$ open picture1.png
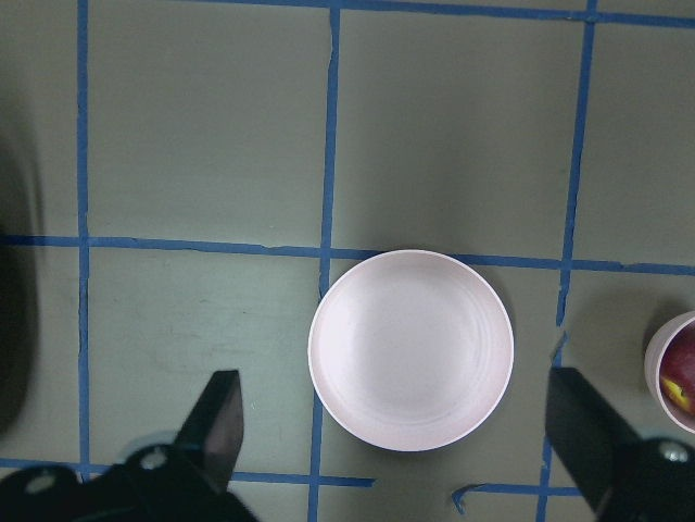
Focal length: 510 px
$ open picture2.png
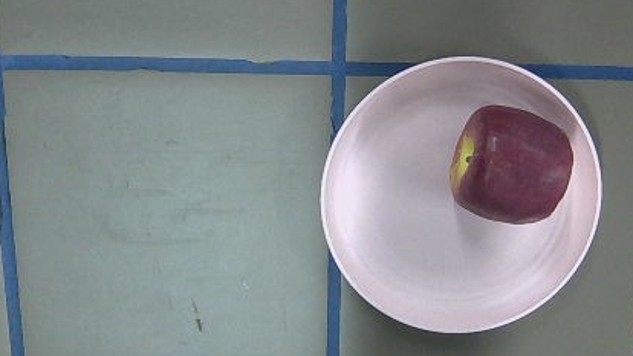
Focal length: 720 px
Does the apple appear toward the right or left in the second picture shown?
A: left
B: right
B
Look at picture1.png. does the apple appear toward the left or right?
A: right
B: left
A
